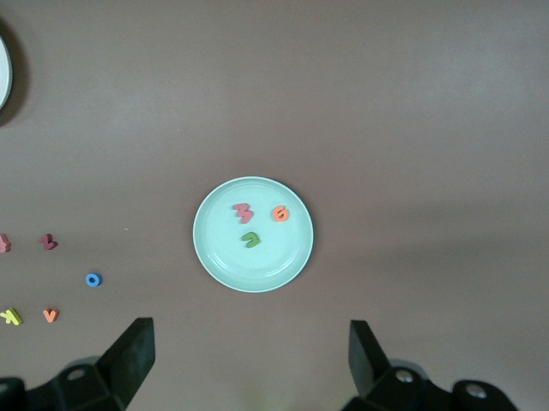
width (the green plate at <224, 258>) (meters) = 0.198
